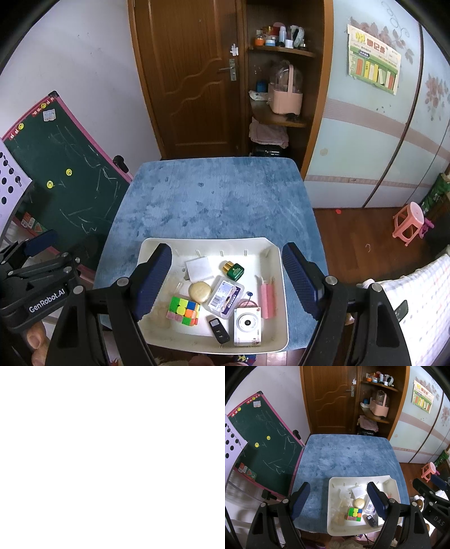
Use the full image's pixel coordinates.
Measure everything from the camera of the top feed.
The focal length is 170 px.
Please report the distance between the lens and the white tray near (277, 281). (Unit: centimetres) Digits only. 32.6
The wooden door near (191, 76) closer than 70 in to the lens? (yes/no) Yes.
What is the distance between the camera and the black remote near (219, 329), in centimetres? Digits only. 27.8
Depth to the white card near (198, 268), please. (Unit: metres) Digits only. 0.380
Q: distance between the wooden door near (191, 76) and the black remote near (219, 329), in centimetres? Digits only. 152.8
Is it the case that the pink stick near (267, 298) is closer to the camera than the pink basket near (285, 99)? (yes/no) Yes.
